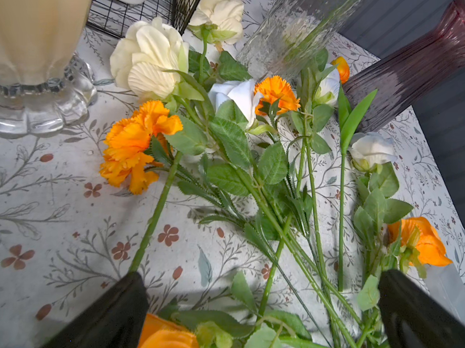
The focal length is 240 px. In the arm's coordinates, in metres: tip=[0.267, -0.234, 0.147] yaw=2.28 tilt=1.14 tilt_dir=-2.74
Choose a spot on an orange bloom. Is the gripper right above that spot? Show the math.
Orange bloom: pixel (164, 342)
Where the gripper would land: (166, 297)
Error right in the image ≈ -0.012 m
Error up in the image ≈ -0.021 m
Image right, in the arm's axes = (cos(yaw), sin(yaw)) = (cos(2.28), sin(2.28)) = (-0.651, 0.759)
Image up, in the arm's axes = (-sin(yaw), cos(yaw)) = (-0.759, -0.651)
Move = error right · image right + error up · image up = -0.012 · (-0.651, 0.759) + (-0.021) · (-0.759, -0.651) = (0.024, 0.005) m
New position = tip + move = (0.267, -0.234) + (0.024, 0.005) = (0.291, -0.229) m
Length of the move = √(0.024² + 0.005²) = 0.025 m
Lined up (within 0.02 m)? 0.025 ≥ 0.02, so no
